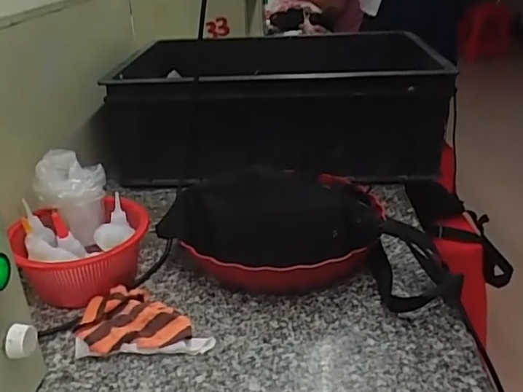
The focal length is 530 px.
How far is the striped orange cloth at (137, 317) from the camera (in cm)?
52.0
